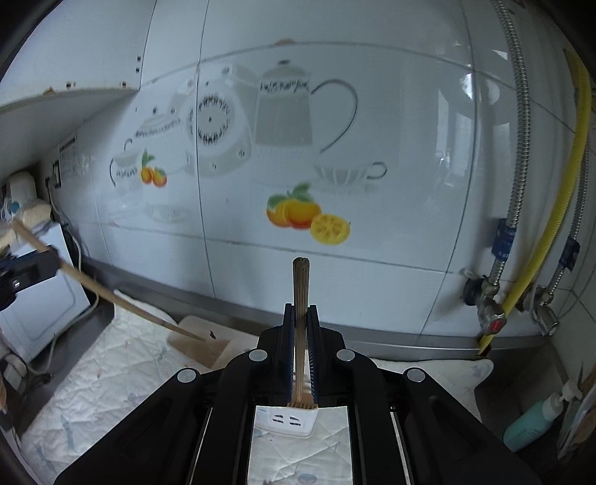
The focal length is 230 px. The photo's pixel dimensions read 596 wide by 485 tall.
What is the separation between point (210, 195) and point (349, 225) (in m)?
0.179

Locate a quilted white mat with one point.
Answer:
(112, 373)

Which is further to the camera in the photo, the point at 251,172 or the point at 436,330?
the point at 436,330

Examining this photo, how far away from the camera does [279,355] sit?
80mm

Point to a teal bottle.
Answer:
(529, 429)

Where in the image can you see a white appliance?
[41,291]

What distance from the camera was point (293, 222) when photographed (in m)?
0.268

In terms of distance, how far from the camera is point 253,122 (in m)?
0.224

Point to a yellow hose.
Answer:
[551,231]

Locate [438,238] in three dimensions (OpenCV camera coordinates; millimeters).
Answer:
(163, -18, 229)

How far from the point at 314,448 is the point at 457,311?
280 mm

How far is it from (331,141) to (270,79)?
101 mm

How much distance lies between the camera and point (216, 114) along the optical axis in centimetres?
22.7

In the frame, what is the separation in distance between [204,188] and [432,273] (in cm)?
31.1

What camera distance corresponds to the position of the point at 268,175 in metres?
0.249

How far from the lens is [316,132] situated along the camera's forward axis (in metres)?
0.215

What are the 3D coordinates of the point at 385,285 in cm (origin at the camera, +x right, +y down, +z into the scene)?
(11.1, 4.0, 27.3)

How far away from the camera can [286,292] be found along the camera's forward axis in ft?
1.034

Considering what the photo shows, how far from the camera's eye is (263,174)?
0.818ft

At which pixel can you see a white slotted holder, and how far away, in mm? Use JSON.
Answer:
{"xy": [285, 420], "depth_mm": 225}

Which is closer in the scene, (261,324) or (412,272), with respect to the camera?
(412,272)

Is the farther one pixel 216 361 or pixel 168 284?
pixel 168 284
